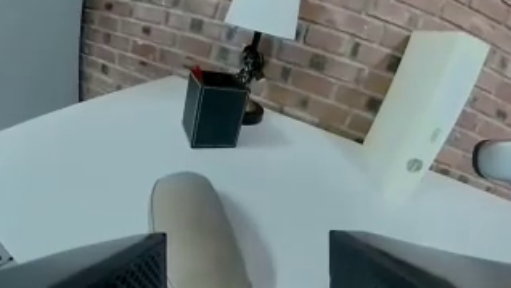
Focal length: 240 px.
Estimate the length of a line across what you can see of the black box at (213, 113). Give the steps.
Physical size: about 13.8 cm
Edges: (209, 146), (220, 73)
Apparent size = sqrt((220 - 209)^2 + (146 - 73)^2) = 74 px
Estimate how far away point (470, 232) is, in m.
0.38
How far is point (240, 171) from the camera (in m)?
0.40
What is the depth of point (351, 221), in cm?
34.9
